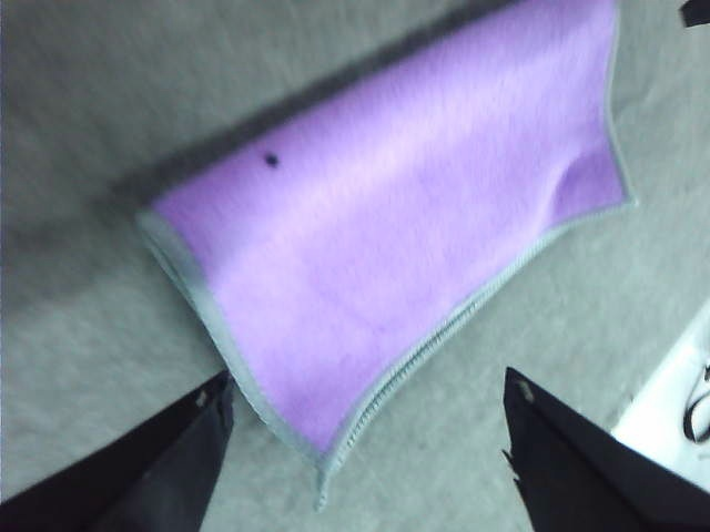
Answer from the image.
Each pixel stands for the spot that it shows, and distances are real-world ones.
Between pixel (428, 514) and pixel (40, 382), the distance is 0.208m.
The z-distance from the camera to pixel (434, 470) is 0.274m.
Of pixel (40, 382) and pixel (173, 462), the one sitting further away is pixel (40, 382).
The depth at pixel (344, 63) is 0.191m.
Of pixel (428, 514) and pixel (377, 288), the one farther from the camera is pixel (428, 514).
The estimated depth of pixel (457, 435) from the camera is 0.280m.
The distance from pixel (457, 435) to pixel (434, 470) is 0.023m.
